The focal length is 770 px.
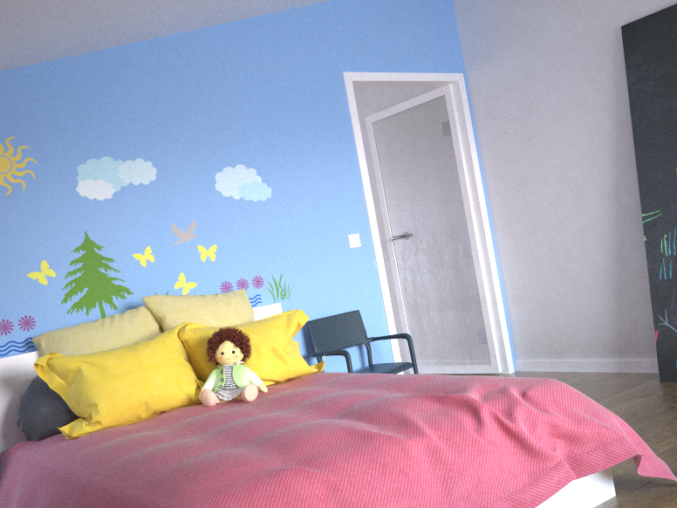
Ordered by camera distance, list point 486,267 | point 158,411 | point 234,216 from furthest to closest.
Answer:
point 486,267 > point 234,216 > point 158,411

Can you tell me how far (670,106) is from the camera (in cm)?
411

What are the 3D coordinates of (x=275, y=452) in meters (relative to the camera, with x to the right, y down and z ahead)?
(-0.18, 0.57, 2.22)

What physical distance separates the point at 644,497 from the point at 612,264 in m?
2.32

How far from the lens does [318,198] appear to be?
463cm

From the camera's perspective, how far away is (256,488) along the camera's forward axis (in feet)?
6.46

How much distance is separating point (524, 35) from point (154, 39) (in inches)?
91.5

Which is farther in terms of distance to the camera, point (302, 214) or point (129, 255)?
point (302, 214)

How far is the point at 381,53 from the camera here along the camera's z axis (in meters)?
5.02

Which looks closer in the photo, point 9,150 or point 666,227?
point 9,150

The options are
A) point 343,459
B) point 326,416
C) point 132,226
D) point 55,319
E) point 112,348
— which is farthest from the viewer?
point 132,226

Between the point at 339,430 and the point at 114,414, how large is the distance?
4.00 feet

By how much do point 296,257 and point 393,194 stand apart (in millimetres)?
1730

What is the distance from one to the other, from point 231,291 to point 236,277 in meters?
0.09

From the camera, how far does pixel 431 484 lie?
2131 mm

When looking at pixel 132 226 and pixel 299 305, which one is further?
pixel 299 305

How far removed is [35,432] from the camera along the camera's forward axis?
3262 mm

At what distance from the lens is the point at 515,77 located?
5.07 meters

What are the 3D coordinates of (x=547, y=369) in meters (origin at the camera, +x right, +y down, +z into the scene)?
(1.42, 0.78, 5.15)

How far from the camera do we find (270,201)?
4442 mm

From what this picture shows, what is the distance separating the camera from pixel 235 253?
14.0 ft

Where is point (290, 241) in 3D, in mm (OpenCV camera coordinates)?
(-273, -72, 4483)

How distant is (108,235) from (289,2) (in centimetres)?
169
